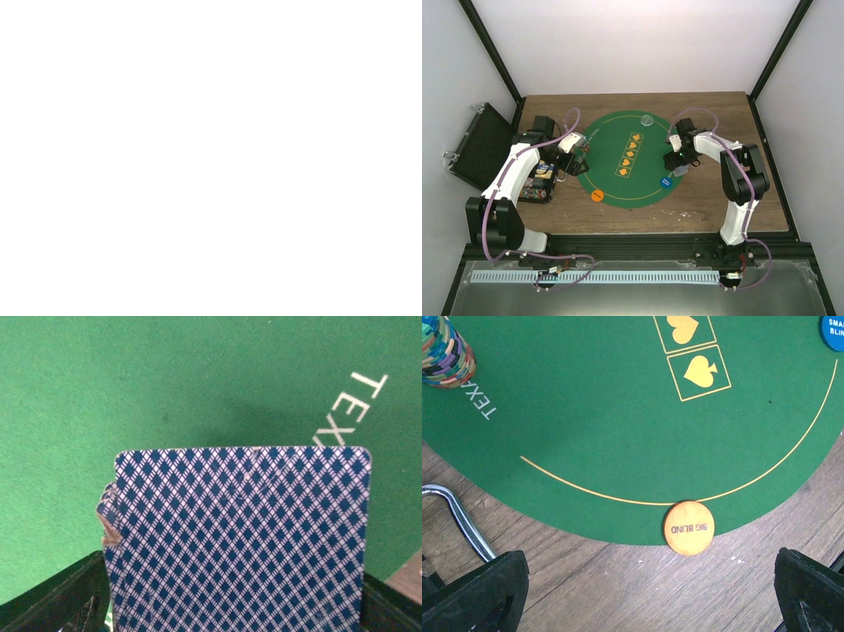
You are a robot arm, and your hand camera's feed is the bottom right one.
Tell me how far the end effector's fingertips are from the blue SMALL BLIND disc seen at (837, 329). Tell me briefly. Answer: Roughly 0.348 meters.
Please report the distance between the fingertips and the orange BIG BLIND disc seen at (688, 528). Tell me briefly. Answer: Looks like 0.157 meters.
